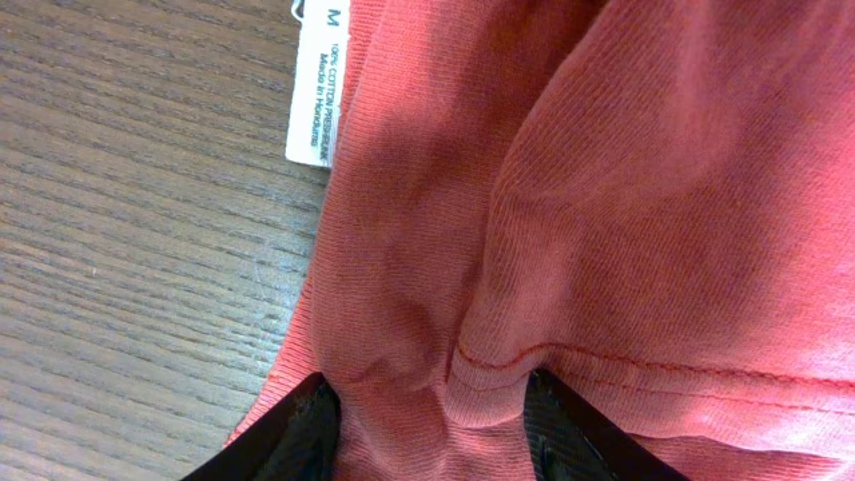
**Starting from the white tag at (322, 52), which way in the image do you go to reach the cloth at (589, 215): up or down?
Options: up | down**
down

**To get to the white tag at (322, 52), must the cloth at (589, 215) move right or left in the picture?
Options: right | left**
left

**Does the gripper overshoot the white tag at (322, 52) with its fingertips when it advances 0.8 cm in its pointing direction?
Options: Yes | No**
No

